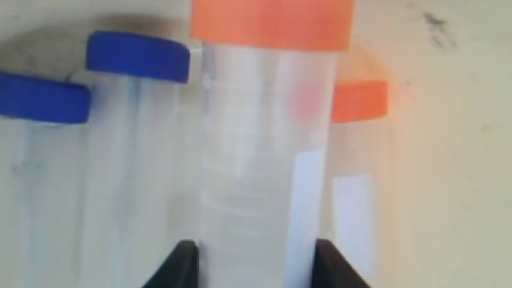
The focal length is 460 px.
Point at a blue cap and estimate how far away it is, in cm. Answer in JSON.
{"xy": [114, 52], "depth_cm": 14.1}
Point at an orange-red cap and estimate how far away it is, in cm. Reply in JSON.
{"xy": [268, 12], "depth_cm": 8.4}
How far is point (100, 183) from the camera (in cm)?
17.7
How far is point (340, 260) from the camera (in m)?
0.101
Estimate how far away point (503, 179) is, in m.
0.127
